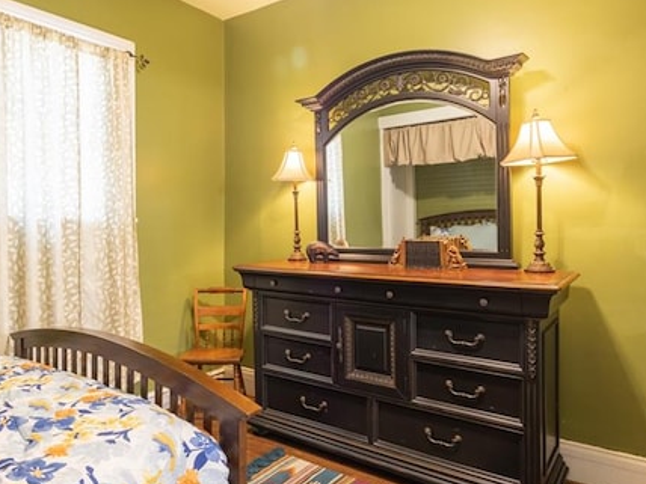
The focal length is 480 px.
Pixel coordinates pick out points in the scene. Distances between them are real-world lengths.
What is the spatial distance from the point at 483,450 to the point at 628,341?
84cm

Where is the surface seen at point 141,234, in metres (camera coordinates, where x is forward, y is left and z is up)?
(2.95, 1.16, 0.05)

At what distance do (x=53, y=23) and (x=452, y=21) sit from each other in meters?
2.11

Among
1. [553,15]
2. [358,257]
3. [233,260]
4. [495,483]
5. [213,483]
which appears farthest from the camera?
[233,260]

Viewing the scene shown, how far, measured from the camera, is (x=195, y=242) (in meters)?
3.32

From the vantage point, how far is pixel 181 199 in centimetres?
322

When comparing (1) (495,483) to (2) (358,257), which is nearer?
(1) (495,483)

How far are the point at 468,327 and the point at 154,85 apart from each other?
2.39 m

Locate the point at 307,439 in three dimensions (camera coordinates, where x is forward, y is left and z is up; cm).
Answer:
(243, 9, -101)

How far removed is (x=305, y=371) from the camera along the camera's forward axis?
8.13ft

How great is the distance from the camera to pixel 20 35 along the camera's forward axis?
7.41ft

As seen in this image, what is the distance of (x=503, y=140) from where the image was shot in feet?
7.95

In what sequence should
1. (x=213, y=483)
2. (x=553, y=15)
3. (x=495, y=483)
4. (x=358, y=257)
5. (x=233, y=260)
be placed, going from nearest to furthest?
(x=213, y=483)
(x=495, y=483)
(x=553, y=15)
(x=358, y=257)
(x=233, y=260)

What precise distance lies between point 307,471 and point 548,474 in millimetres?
1042

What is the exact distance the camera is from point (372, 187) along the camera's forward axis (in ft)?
9.28

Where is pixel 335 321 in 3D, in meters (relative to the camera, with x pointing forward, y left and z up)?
(2.36, -0.06, -0.40)

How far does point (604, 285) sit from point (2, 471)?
2385 mm

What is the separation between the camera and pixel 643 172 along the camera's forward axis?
2202 mm

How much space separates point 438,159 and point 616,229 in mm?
869

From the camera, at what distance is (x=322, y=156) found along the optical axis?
9.87 ft

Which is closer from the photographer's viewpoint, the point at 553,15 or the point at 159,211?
the point at 553,15

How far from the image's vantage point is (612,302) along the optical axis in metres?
2.28
